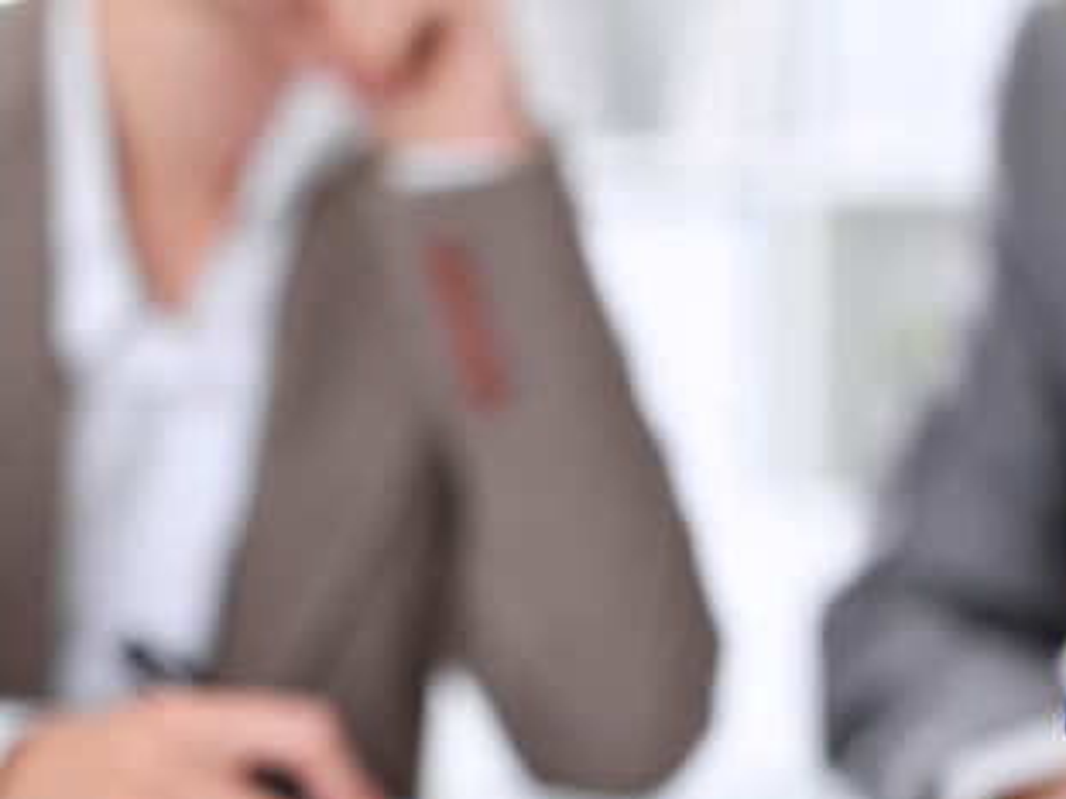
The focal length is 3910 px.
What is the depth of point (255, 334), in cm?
177.3
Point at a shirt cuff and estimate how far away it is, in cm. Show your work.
Position in the image: (450, 169)
Edge pixels: (382, 173), (539, 156)
Size in pixels = √((539 - 382)² + (173 - 156)²) = 158 px
Physical size ≈ 7.1 cm
Depth = focal length × physical size / size in pixels = 3910 × 7.1 / 158 = 175.7 cm
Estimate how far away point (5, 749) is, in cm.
135.8
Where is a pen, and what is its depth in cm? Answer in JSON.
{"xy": [282, 780], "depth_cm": 138.7}
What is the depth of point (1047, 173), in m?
1.785
